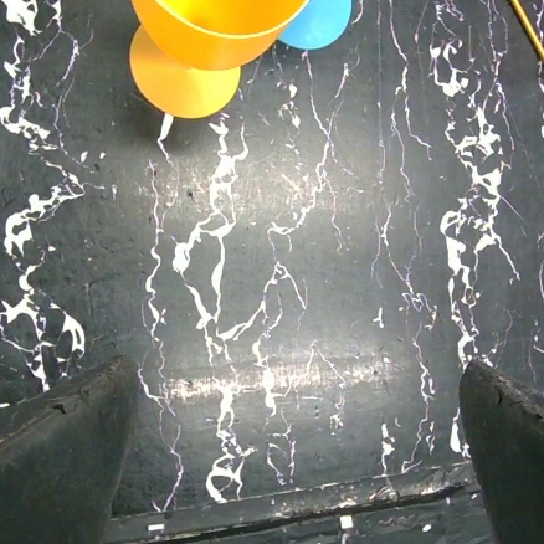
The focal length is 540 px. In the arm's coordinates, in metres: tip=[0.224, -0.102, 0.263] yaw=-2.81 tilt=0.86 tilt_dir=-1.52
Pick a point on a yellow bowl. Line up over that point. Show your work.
Yellow bowl: at (215, 34)
Spot straight below the gripper: (196, 307)
Error right in the picture ≈ -0.010 m (measured in the arm's xy plane; from this camera angle, the point appears right of the landing spot)
Error up in the picture ≈ 0.123 m
Picture right, in the arm's axes = (cos(yaw), sin(yaw)) = (cos(-2.81), sin(-2.81)) = (-0.946, -0.326)
Picture up, in the arm's axes = (-sin(yaw), cos(yaw)) = (0.326, -0.946)
Move = error right × picture right + error up × picture up = -0.010 × (-0.946, -0.326) + 0.123 × (0.326, -0.946) = (0.050, -0.113) m
Target = tip + move = (0.224, -0.102) + (0.050, -0.113) = (0.274, -0.215) m
Length of the move = √(0.050² + (-0.113)²) = 0.124 m
Already lined up (within 0.02 m)? 0.124 ≥ 0.02, so no
